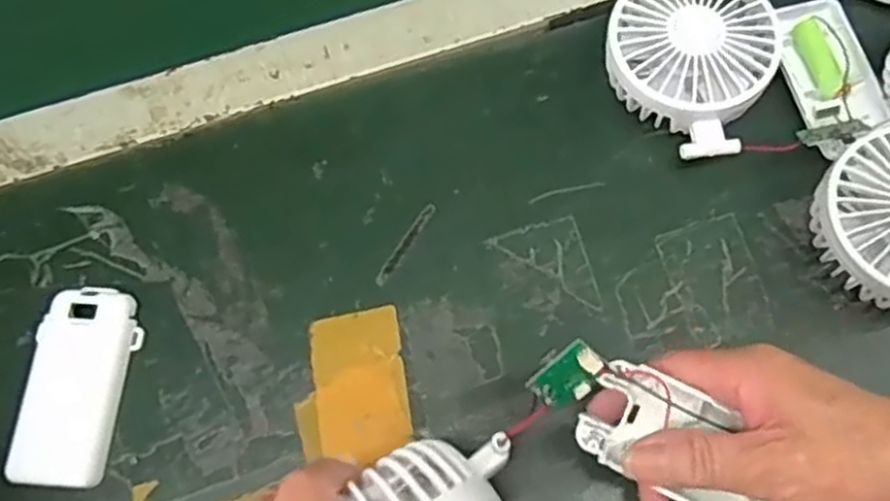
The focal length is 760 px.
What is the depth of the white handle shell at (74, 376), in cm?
37.6
